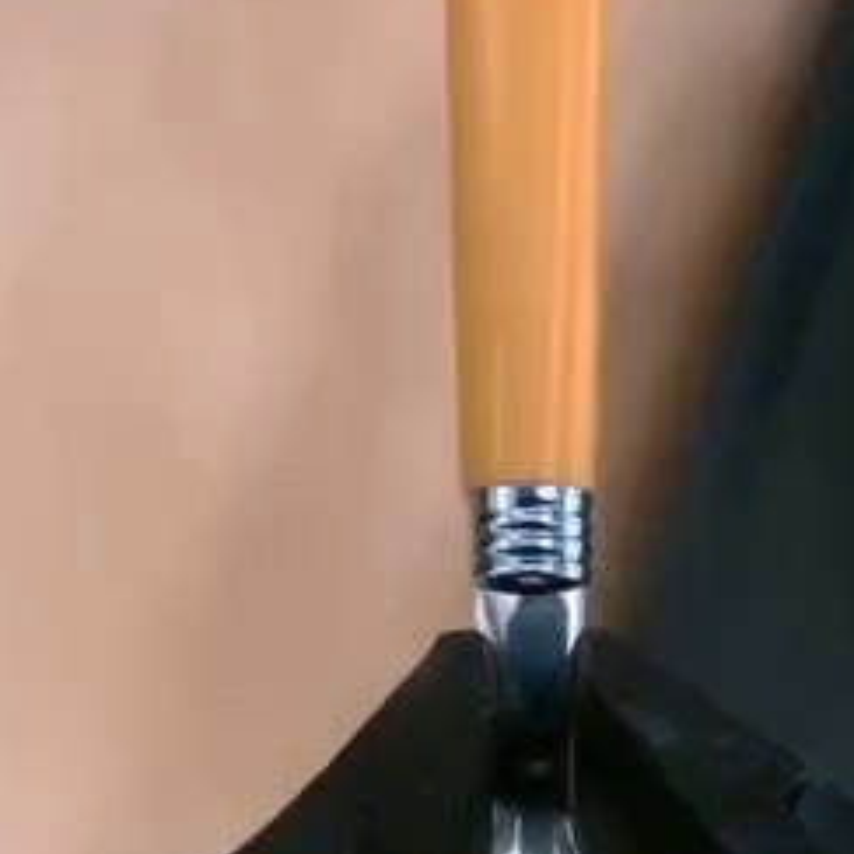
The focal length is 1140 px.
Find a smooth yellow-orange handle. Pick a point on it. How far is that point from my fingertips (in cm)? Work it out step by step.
Where the fingertips would meet: pixel (542, 675), depth ≈ 10.9 cm
Smooth yellow-orange handle: pixel (505, 425), depth ≈ 10.2 cm
Forward = object depth − fingertip depth = 10.2 − 10.9 = -0.7 cm
Right of the fingertips ≈ -0.4 cm
Down from the fingertips ≈ -2.4 cm
Distance = √(forward² + right² + down²) = √((-0.7)² + (-0.4)² + (-2.4)²) = 2.5 cm
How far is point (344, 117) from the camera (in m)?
0.205
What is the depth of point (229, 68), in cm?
20.2
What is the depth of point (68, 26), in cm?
19.8
